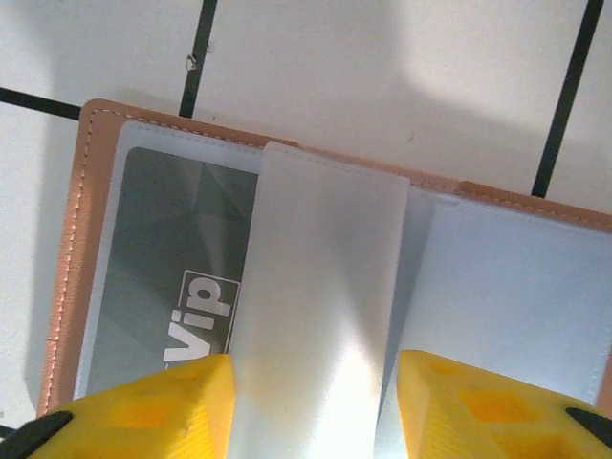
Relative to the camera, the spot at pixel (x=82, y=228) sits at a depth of 106 millimetres.
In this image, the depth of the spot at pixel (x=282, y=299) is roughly 101 millimetres.
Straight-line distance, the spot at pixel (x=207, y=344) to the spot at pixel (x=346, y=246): 48 millimetres.
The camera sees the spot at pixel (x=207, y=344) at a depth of 106 millimetres.
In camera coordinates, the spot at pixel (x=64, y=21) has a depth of 106 millimetres.
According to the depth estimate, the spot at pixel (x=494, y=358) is 99 millimetres from the camera.
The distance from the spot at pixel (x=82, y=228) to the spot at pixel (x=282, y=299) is 60 millimetres.
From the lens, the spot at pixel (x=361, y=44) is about 102 millimetres away.
